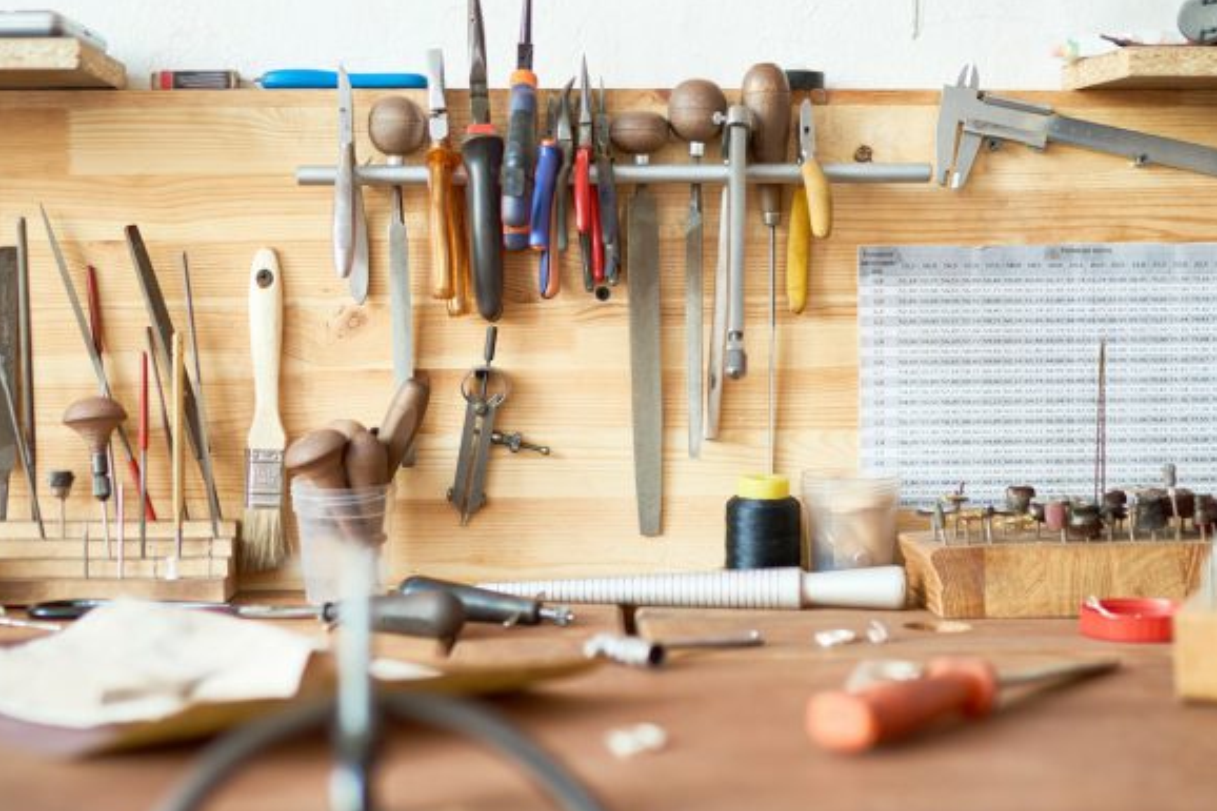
[request] How far does the wooden tool block at pixel (1058, 571) sit from the vernier caliper at pixel (1051, 127) (metres)? Roughly is fine. Answer in a sentence.
[reply] The real-world distance between the vernier caliper at pixel (1051, 127) and the wooden tool block at pixel (1058, 571) is approximately 0.4 metres.
[request] Could you estimate how far the surface at (855, 173) is from the camera (metres)? Roughly is fine. Answer in a sentence.
[reply] The depth of the surface at (855, 173) is 1.6 metres.
[request] Please report the distance between the lens and the wooden handled tool at pixel (645, 317). Answer in metres. Roughly is fine. Answer in a sentence.
[reply] The camera sees the wooden handled tool at pixel (645, 317) at a depth of 1.6 metres.
[request] camera to the wooden tool block at pixel (1058, 571) distance pls
Answer in metres. Roughly is fine. Answer in a sentence.
[reply] The camera's distance to the wooden tool block at pixel (1058, 571) comes out to 1.4 metres.
[request] The vernier caliper at pixel (1051, 127): more than 3.4 metres from the lens or not?
[reply] No.
[request] So how far away from us is the metal rod at pixel (655, 171) in this picture (metres)? Roughly is fine. Answer in a sentence.
[reply] From the viewpoint of this photo, the metal rod at pixel (655, 171) is 1.5 metres away.
[request] How much is the distance from the metal rod at pixel (655, 171) to the wooden handled tool at pixel (645, 317) (metres)? Roughly is fine. Answer in a sentence.
[reply] The segment joining the metal rod at pixel (655, 171) and the wooden handled tool at pixel (645, 317) has a length of 0.1 metres.
[request] How far is the surface at (855, 173) from the surface at (510, 390) (metres)? Roughly is fine. Answer in a sentence.
[reply] The direct distance between the surface at (855, 173) and the surface at (510, 390) works out to 0.3 metres.
